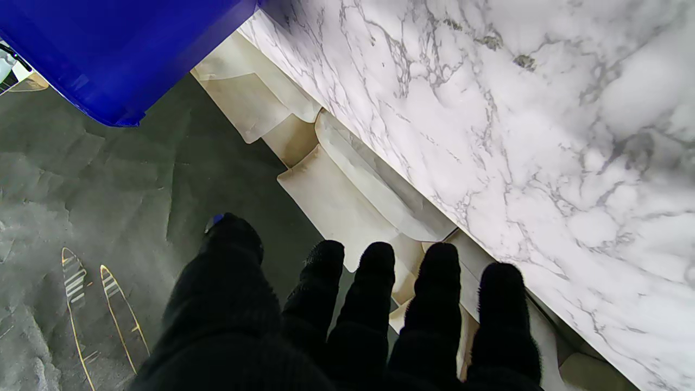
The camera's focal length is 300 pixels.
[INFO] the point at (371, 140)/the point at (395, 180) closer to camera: the point at (371, 140)
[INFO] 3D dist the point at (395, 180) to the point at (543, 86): 51.8 centimeters
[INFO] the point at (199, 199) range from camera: 72.1 centimeters
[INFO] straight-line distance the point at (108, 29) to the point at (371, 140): 33.1 centimeters
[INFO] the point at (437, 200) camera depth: 43.0 centimeters
